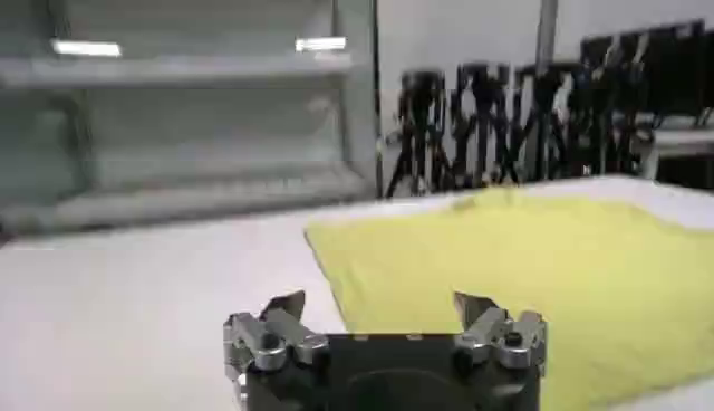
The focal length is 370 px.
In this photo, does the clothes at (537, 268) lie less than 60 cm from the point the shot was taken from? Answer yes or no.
yes
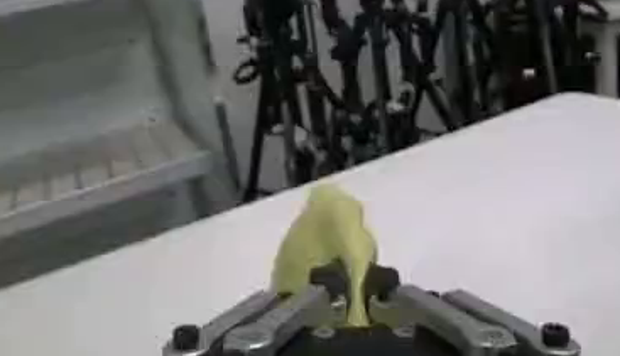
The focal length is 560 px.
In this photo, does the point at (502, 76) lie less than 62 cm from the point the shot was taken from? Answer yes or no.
no
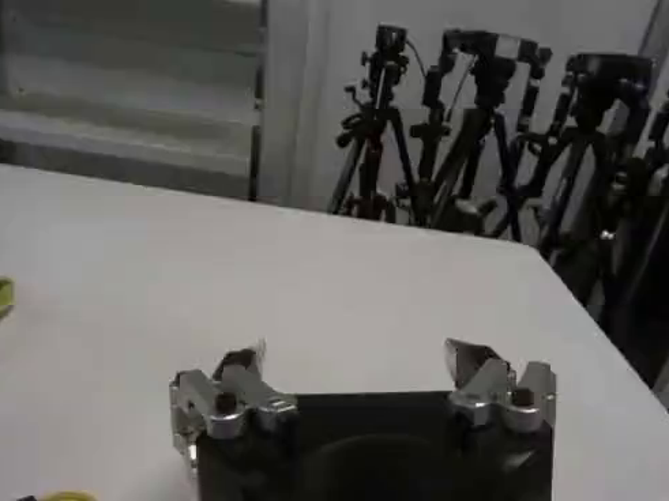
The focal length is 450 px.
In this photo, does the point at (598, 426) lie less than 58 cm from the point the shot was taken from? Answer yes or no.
yes
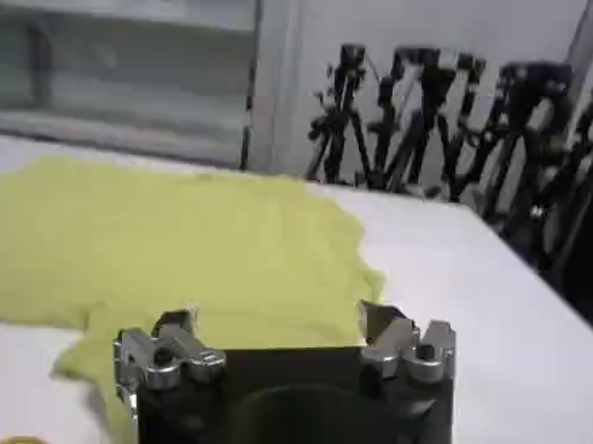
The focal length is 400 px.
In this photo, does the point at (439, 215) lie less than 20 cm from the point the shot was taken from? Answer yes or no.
no
